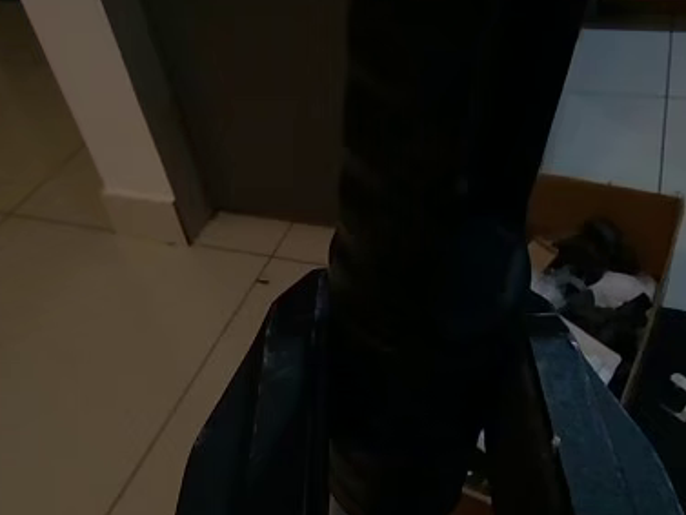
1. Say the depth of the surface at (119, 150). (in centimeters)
Somewhere near 107.6 centimeters.
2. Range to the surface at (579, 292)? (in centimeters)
Its depth is about 85.8 centimeters.
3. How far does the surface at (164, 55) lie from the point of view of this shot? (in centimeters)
It's roughly 101.2 centimeters from the lens.
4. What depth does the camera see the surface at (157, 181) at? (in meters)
1.091 meters from the camera.
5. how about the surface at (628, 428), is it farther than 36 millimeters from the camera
yep
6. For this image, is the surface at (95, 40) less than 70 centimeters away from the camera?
nope
